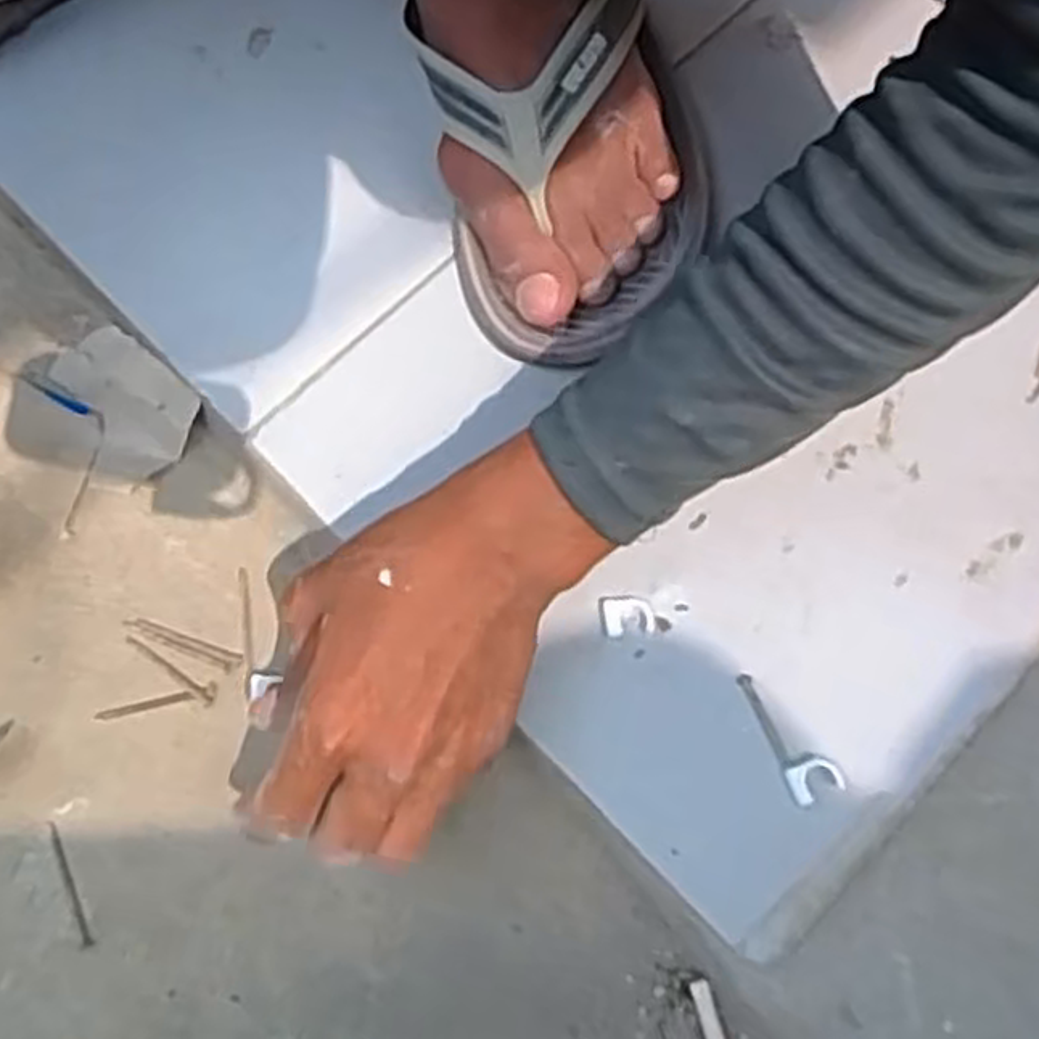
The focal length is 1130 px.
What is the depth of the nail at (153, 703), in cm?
47.3
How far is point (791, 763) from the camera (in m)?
0.433
